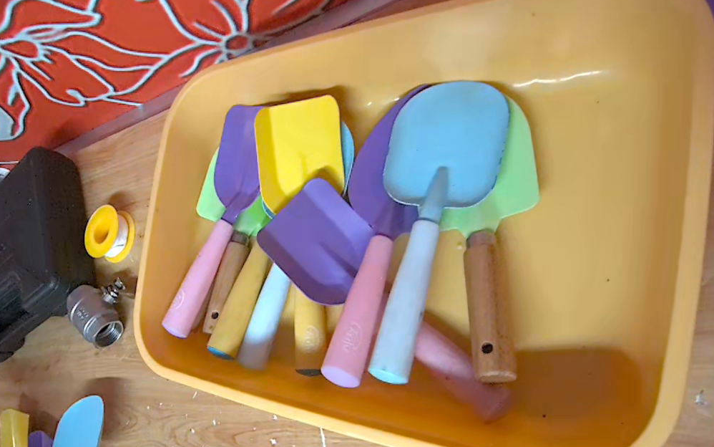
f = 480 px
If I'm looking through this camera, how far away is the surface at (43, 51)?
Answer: roughly 47.7 cm
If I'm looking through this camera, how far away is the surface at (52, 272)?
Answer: roughly 45.7 cm
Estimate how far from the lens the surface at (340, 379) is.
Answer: roughly 31.0 cm
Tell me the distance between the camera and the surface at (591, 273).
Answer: roughly 33.7 cm
